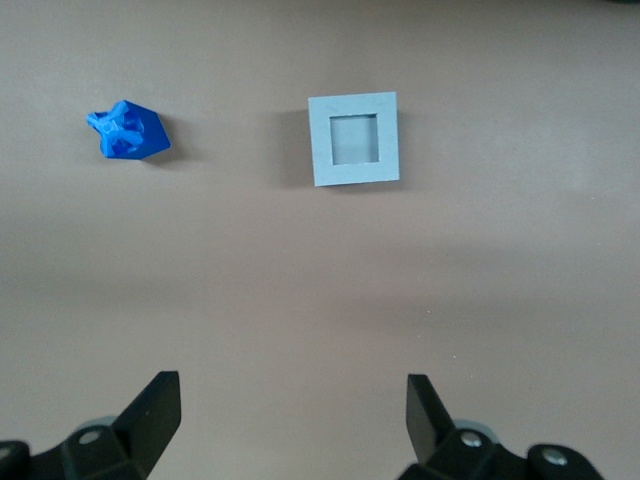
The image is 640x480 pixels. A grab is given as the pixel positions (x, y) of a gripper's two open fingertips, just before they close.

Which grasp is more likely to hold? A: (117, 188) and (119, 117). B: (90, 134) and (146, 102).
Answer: B

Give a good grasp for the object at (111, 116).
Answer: [[119, 93], [136, 165]]

